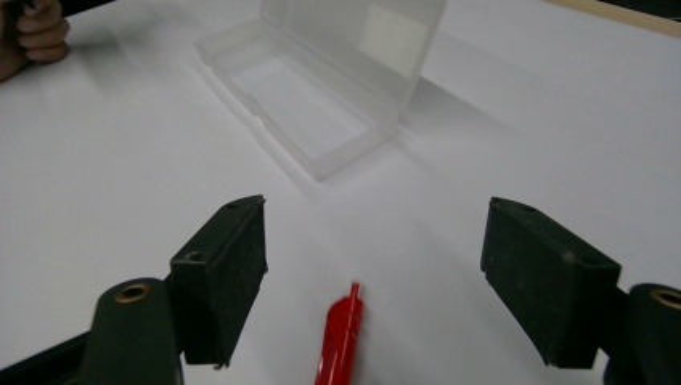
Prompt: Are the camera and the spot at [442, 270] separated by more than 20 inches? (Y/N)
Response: N

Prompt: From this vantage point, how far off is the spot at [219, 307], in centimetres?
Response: 7.0 centimetres

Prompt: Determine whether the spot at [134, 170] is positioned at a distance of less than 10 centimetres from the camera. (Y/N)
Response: N

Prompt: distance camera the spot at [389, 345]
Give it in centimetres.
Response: 15.9 centimetres

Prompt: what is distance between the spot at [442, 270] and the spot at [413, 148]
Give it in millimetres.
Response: 91 millimetres

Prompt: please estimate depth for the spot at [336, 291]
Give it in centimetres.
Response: 17.8 centimetres

